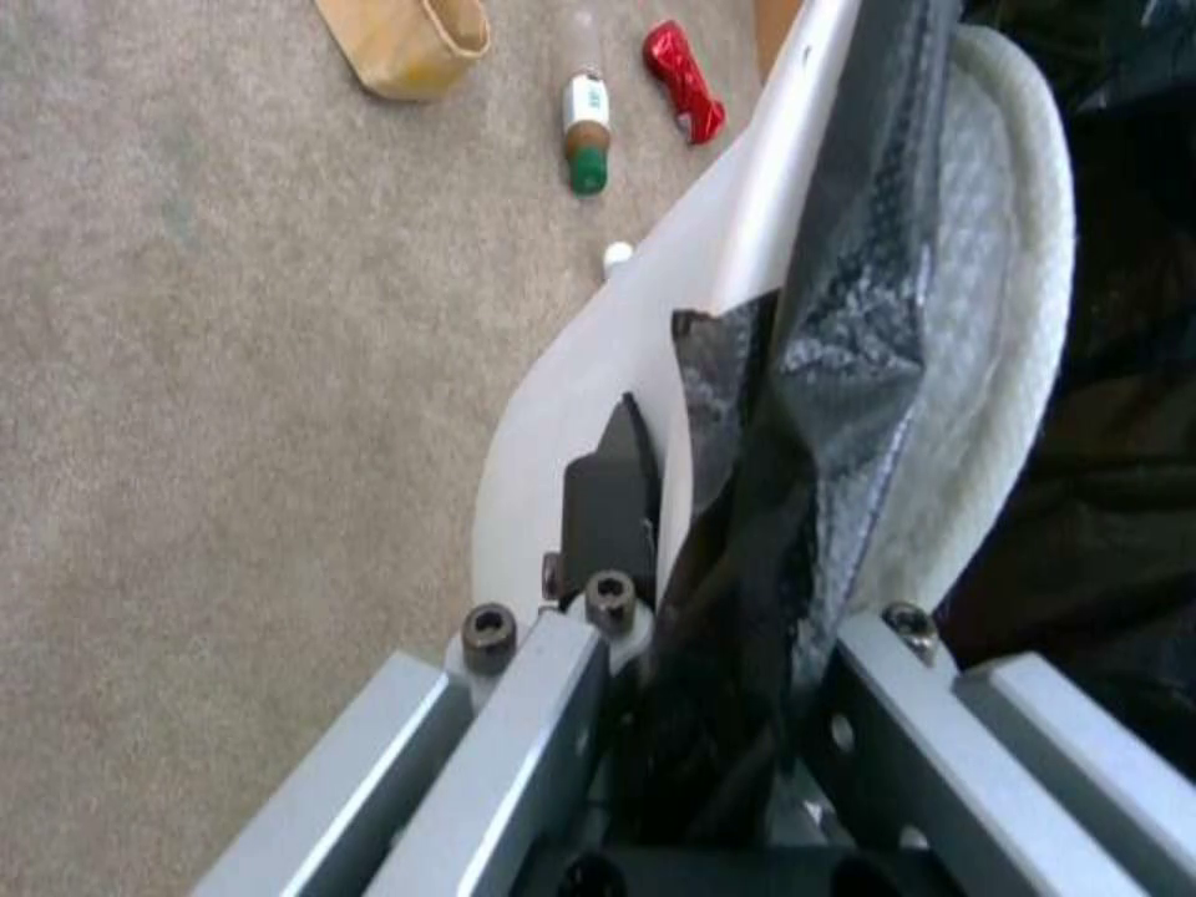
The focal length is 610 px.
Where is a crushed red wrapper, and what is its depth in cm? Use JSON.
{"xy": [684, 80], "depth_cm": 78.8}
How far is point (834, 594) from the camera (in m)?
0.078
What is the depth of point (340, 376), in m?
0.448
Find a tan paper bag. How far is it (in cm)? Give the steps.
Location: (406, 44)
Edge pixels: (340, 51), (488, 51)
Apparent size = 488 - 340 = 148 px
Physical size ≈ 12.5 cm
Distance = focal length * physical size / apparent size = 610 * 12.5 / 148 = 51.5 cm
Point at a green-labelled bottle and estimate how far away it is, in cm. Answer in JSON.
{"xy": [586, 130], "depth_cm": 63.4}
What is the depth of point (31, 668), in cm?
30.8
